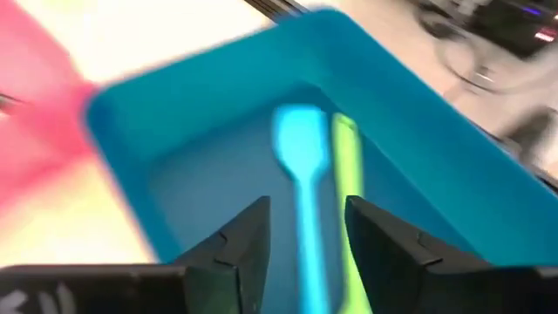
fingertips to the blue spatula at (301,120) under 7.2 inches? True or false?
True
